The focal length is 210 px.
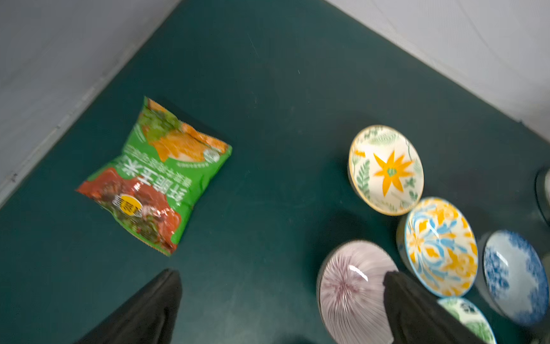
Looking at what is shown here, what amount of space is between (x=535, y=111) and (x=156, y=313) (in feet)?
2.464

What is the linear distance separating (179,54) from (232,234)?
0.277m

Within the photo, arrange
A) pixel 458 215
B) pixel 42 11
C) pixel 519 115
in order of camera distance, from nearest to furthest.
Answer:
pixel 42 11, pixel 458 215, pixel 519 115

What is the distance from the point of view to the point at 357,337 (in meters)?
0.254

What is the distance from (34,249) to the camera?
0.829 ft

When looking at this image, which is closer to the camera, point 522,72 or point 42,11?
point 42,11

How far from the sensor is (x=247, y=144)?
0.327 m

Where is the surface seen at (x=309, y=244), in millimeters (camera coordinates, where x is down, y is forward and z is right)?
(97, 311, 50)

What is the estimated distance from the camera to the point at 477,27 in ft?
1.225

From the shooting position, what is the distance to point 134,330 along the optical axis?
0.072m

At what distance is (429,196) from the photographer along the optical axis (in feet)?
1.210

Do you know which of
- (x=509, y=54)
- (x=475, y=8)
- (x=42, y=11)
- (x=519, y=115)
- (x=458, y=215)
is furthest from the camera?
(x=519, y=115)

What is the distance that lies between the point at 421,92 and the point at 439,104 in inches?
1.75

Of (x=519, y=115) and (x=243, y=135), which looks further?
(x=519, y=115)

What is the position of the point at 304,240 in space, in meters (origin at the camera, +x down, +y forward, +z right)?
(0.091, 0.311, 0.043)

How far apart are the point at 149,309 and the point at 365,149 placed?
1.107 feet

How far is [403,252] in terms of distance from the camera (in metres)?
0.292

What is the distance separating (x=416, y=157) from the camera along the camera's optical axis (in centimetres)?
31.9

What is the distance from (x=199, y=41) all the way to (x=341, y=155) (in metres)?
0.298

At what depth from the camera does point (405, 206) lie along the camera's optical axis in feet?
0.976

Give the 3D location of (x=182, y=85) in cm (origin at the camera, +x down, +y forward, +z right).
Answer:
(-12.6, 33.0, -14.3)

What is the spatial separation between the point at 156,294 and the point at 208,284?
0.215 meters
